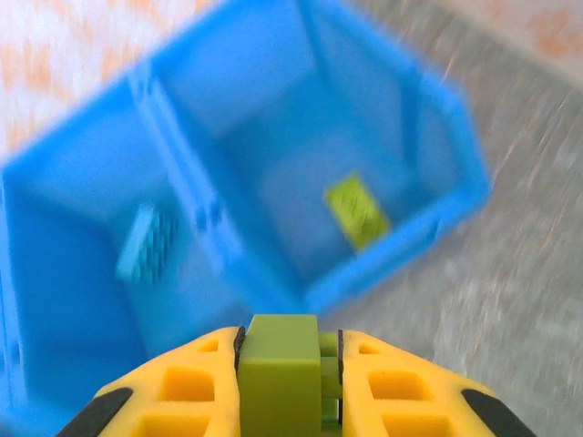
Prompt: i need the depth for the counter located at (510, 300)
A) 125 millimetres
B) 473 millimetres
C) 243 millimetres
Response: C

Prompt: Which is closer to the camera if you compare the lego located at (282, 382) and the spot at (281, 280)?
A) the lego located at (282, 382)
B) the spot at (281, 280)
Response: A

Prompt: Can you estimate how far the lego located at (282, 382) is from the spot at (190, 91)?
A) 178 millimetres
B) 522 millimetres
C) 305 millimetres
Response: C

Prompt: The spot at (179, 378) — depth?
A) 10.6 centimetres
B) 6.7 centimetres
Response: B

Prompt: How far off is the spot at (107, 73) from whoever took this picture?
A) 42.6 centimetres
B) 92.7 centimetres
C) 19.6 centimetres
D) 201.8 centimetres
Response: A

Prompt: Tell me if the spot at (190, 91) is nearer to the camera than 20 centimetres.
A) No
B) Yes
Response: A

